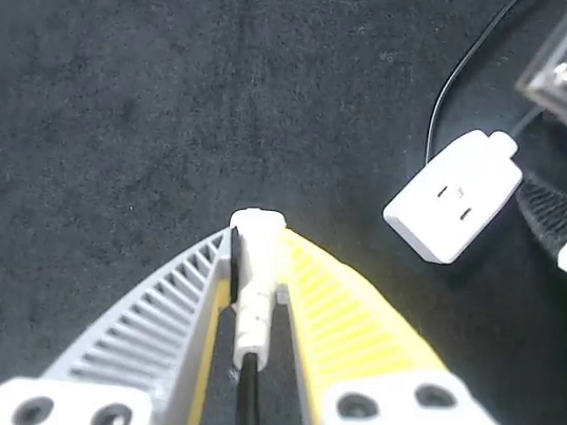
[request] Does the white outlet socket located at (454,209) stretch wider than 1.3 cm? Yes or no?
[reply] yes
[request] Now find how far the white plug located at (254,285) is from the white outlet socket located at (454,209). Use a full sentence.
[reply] The distance from the white outlet socket located at (454,209) to the white plug located at (254,285) is 9.6 cm.
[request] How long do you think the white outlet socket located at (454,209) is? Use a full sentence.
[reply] A ruler laid along the white outlet socket located at (454,209) would read about 6.1 cm.
